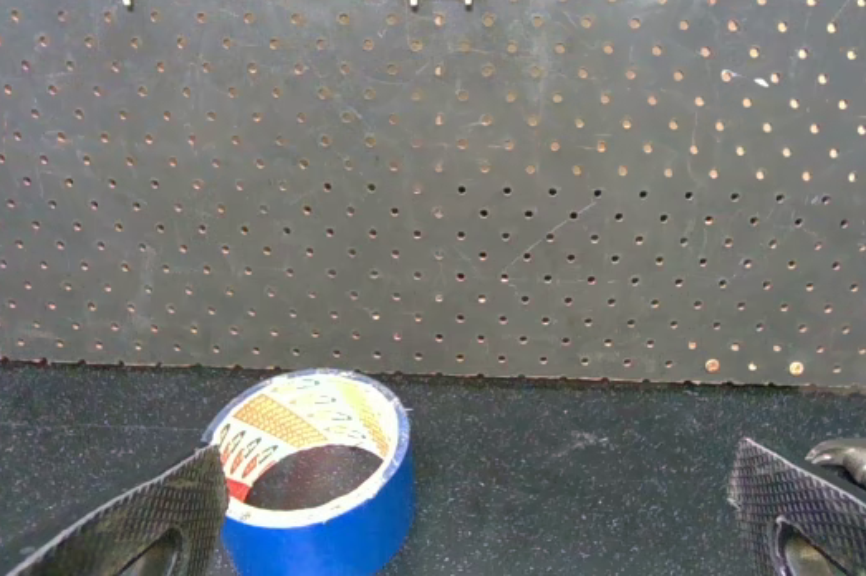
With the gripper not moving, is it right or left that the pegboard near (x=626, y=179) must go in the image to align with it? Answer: left
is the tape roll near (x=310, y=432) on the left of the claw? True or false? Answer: true
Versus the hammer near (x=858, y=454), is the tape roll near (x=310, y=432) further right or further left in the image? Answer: left
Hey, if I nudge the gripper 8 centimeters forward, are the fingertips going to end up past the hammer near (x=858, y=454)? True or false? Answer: false
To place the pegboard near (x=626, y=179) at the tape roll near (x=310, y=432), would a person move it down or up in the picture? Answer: down
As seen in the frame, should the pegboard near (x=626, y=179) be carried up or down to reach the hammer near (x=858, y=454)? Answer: down
